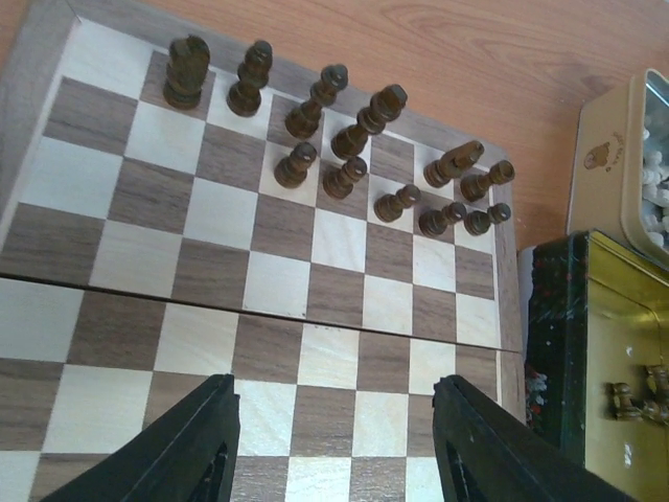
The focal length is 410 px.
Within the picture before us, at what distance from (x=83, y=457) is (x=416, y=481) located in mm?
147

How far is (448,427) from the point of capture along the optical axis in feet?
0.294

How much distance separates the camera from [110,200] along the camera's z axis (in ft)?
0.560

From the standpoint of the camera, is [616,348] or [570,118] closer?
[616,348]

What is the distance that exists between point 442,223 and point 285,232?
0.297ft

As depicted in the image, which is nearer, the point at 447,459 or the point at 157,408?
the point at 447,459

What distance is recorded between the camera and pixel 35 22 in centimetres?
17.6

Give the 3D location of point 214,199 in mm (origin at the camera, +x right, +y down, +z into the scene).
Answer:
(-54, -25, 191)

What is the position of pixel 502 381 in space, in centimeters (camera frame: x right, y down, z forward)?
(10.0, 7.5, 23.7)

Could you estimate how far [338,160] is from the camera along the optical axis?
227 mm

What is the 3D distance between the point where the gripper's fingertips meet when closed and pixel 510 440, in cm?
4.2

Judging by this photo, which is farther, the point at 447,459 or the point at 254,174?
the point at 254,174

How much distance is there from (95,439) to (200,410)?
0.339ft

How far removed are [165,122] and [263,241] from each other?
0.071m

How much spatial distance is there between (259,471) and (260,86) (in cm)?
16.9

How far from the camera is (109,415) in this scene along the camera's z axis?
0.497 feet

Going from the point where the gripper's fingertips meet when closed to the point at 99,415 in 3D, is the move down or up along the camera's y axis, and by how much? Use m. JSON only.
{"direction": "down", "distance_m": 0.026}

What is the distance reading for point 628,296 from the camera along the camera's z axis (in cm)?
34.2

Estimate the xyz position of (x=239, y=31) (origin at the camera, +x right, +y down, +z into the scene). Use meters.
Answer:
(-0.056, -0.136, 0.250)

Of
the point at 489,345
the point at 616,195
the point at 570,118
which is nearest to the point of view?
the point at 489,345

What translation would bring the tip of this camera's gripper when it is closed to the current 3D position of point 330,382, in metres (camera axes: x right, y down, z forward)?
(-0.001, 0.026, 0.097)

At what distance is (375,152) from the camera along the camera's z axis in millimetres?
240

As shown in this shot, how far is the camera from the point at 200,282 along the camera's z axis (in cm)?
17.8

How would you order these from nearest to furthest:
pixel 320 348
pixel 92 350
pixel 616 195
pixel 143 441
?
1. pixel 143 441
2. pixel 92 350
3. pixel 320 348
4. pixel 616 195

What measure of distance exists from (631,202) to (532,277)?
9.7 centimetres

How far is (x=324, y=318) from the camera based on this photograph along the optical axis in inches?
7.83

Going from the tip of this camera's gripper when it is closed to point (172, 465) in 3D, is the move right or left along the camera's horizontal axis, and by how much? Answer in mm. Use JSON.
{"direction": "left", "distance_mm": 26}
